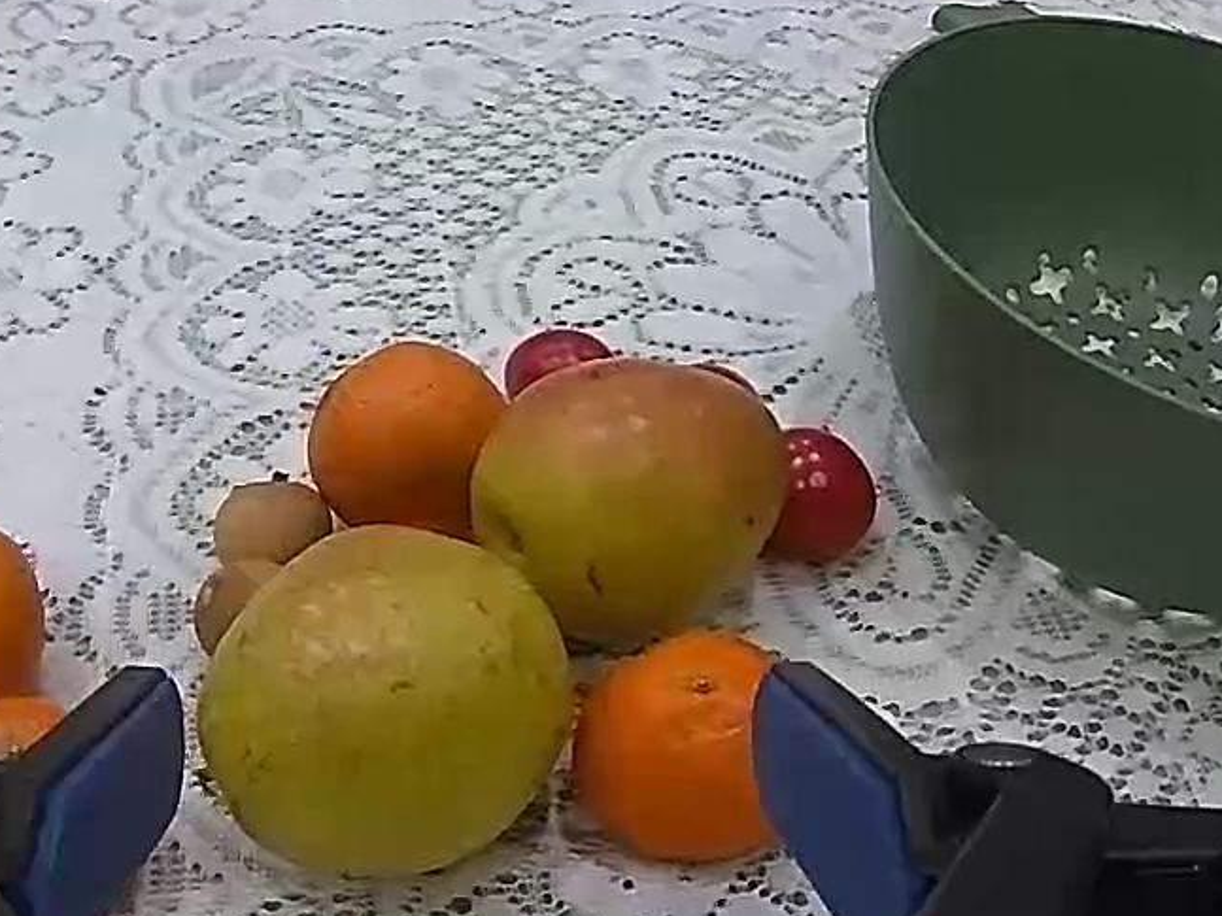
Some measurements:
Would 'it's to the right of the yellow-green fruit at x=388, y=695' be a correct hint for locating the red fruit at x=830, y=499 in this photo? Yes.
Suppose someone pokes the red fruit at x=830, y=499 so it slides right in the picture; does it go away from the centre or toward the centre of the frame? Away from the centre.
Were the photo printed and hung upside down on a wall, which of the red fruit at x=830, y=499 or the yellow-green fruit at x=388, y=695 would be seen nearer the floor? The red fruit.
